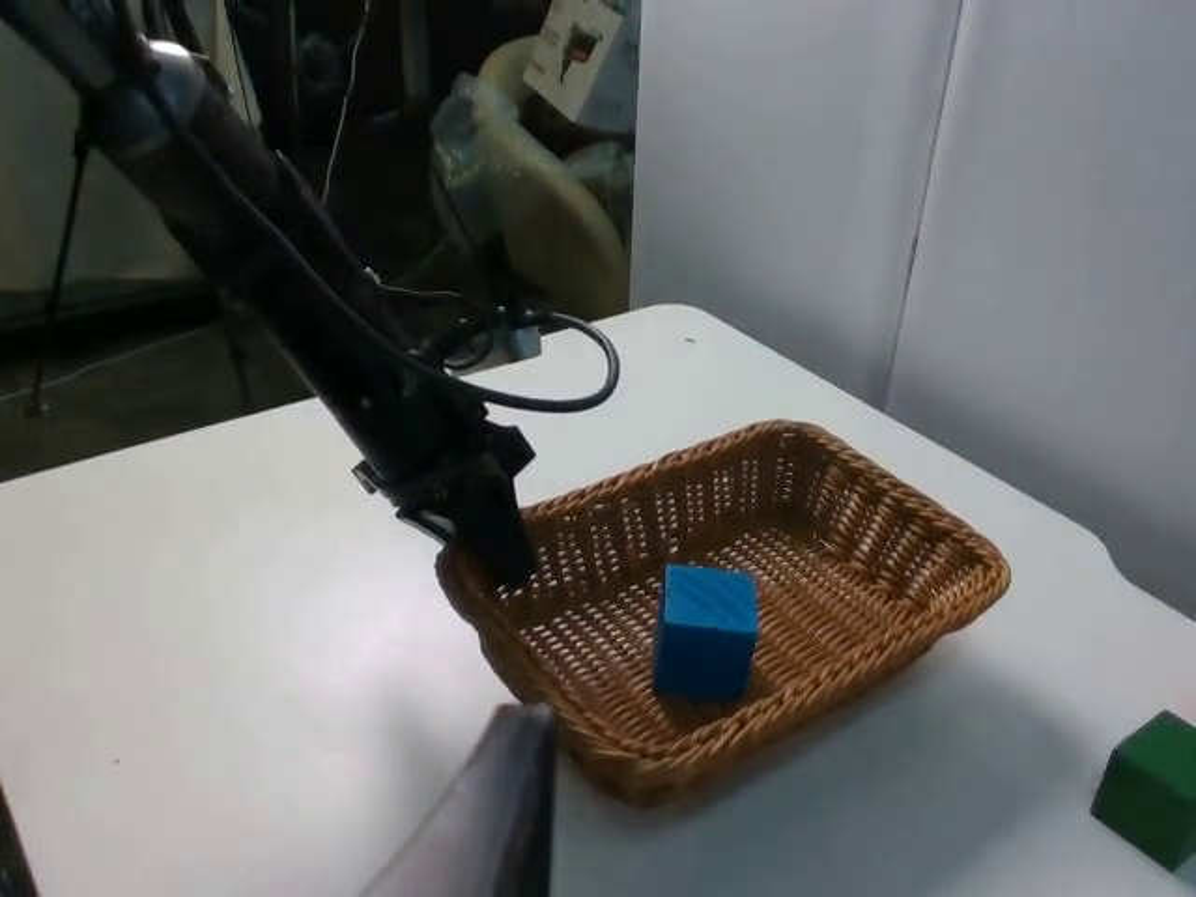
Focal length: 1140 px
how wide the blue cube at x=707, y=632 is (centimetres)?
5.4cm.
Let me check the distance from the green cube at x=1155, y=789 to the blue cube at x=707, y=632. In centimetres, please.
23.5cm.
